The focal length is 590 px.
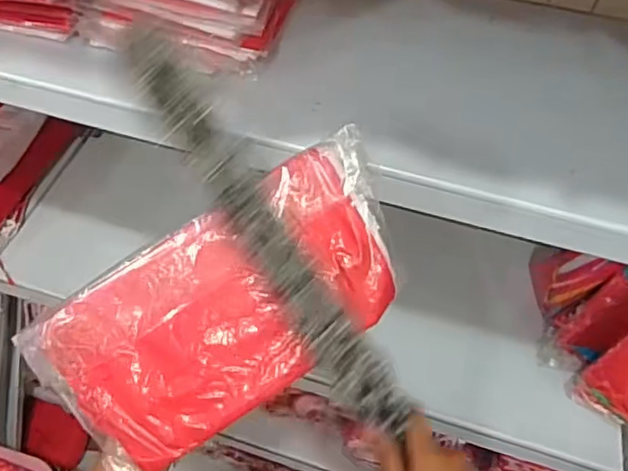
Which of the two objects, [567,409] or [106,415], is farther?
[567,409]

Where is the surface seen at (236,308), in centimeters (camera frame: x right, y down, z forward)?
(-5.9, 5.4, 43.3)

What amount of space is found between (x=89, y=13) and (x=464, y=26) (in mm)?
402

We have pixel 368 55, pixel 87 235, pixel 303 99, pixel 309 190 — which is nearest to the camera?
pixel 309 190

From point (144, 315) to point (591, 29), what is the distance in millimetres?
605

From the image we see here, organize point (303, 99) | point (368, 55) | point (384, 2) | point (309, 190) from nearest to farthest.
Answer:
1. point (309, 190)
2. point (303, 99)
3. point (368, 55)
4. point (384, 2)

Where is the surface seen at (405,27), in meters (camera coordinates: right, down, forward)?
(0.095, -0.225, 0.678)

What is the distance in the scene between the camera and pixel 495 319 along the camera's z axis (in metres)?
0.86

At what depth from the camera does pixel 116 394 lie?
0.40 m

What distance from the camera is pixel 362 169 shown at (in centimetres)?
45.7

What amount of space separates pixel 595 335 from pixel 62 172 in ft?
2.60

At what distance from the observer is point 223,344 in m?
0.43

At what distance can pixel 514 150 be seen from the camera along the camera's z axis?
1.854 feet

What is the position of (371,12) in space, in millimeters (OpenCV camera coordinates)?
(60, -249, 693)

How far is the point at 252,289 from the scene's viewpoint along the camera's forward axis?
0.43 metres

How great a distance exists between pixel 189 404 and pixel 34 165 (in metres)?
0.63

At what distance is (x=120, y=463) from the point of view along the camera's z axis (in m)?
0.41

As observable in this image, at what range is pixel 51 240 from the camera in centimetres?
87.0

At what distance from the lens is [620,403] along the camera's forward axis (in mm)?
747

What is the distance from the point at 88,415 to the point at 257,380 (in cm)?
12.4

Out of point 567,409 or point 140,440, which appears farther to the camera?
point 567,409

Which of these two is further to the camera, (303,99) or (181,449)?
(303,99)

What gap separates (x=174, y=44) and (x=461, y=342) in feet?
1.91
